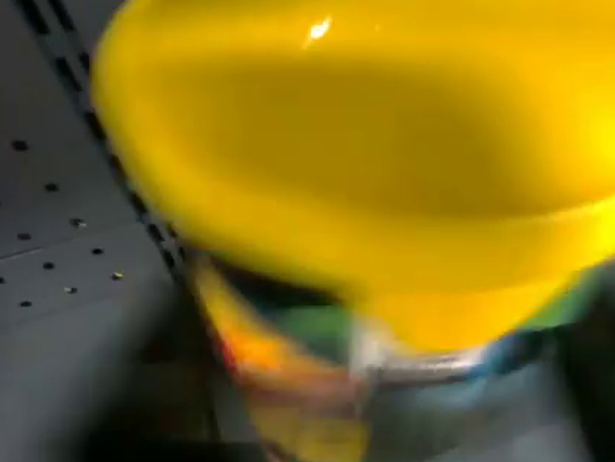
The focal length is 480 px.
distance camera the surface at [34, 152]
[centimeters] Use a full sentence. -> The surface at [34, 152] lies at roughly 23.3 cm from the camera.
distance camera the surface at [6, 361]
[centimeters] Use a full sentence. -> The surface at [6, 361] lies at roughly 28.4 cm from the camera.
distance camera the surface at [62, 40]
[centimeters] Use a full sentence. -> The surface at [62, 40] lies at roughly 20.4 cm from the camera.
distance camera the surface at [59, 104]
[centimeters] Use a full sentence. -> The surface at [59, 104] lies at roughly 21.8 cm from the camera.
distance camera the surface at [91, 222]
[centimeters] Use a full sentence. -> The surface at [91, 222] lies at roughly 26.8 cm from the camera.
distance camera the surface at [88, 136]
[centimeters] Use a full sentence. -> The surface at [88, 136] lies at roughly 23.1 cm from the camera.
